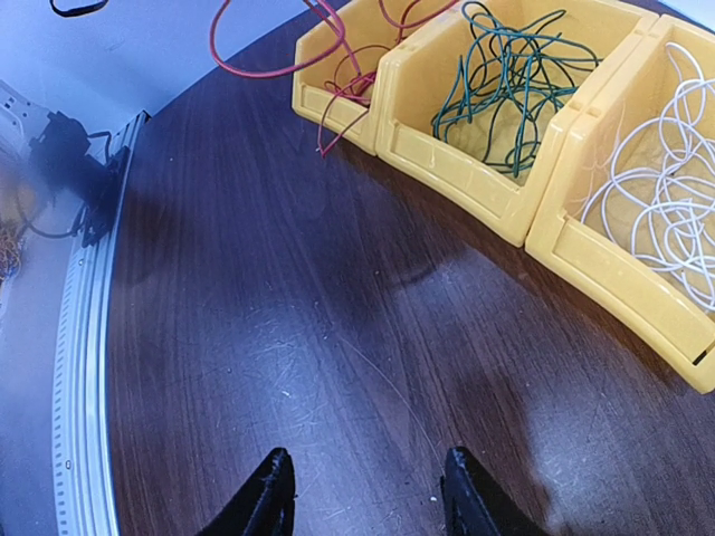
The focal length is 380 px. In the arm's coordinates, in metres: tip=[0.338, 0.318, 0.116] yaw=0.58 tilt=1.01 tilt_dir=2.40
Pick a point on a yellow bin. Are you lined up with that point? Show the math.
Yellow bin: pixel (418, 73)
Where the gripper would land if it went straight down: (441, 467)
Offset right in the image ≈ 0.026 m (measured in the arm's xy plane; from this camera angle, the point appears left of the landing spot)
Offset up in the image ≈ 0.217 m
Image right, in the arm's axes = (cos(yaw), sin(yaw)) = (cos(0.58), sin(0.58)) = (0.836, 0.548)
Image up, in the arm's axes = (-sin(yaw), cos(yaw)) = (-0.548, 0.836)
Move = offset right * image right + offset up * image up = 0.026 * (0.836, 0.548) + 0.217 * (-0.548, 0.836) = (-0.097, 0.196) m
Target = tip + move = (0.338, 0.318) + (-0.097, 0.196) = (0.241, 0.514) m
Distance to move = sqrt((-0.097)^2 + 0.196^2) = 0.219 m
Lined up (within 0.02 m)? 0.219 >= 0.02, so no
